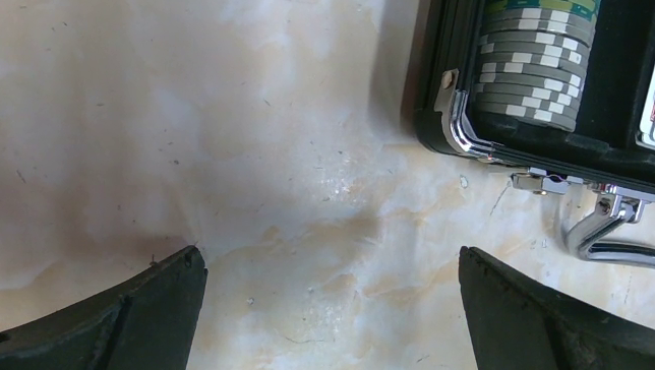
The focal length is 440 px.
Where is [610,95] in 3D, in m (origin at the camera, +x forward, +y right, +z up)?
(0.184, 0.120, 0.038)

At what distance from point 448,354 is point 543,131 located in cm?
10.7

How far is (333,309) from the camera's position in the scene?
0.571ft

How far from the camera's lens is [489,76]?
0.151 meters

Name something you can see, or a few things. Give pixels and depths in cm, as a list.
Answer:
- case [438, 70]: 15.8 cm

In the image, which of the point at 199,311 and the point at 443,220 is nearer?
the point at 199,311

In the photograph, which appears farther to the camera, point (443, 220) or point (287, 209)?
point (443, 220)

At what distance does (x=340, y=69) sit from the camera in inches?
6.56

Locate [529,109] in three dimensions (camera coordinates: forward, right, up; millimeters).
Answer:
(144, 66, 25)

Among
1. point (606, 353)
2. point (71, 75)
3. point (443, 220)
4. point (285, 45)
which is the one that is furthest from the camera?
point (443, 220)

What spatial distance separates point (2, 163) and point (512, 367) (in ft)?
0.504

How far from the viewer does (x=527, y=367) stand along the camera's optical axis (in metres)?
0.095

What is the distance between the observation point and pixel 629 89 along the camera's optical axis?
186mm

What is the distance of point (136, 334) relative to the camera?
0.316 ft

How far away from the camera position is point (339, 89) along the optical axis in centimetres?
16.7

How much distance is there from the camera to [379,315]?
182 mm

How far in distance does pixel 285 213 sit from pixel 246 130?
0.110 ft

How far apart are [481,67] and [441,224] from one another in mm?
68
